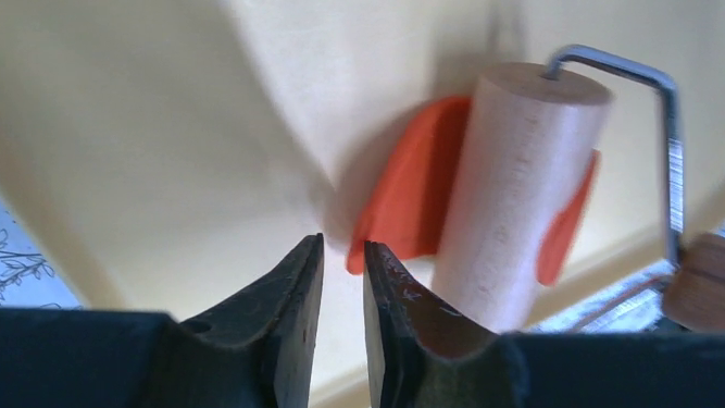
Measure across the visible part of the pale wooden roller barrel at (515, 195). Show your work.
Actual span ≈ 3.4 cm
Edge pixels: (456, 174), (560, 211)
Span in pixels = √((560 - 456)² + (211 - 174)²) = 110 px
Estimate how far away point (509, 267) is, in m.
0.157
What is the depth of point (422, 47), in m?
0.154
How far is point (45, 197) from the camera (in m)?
0.135
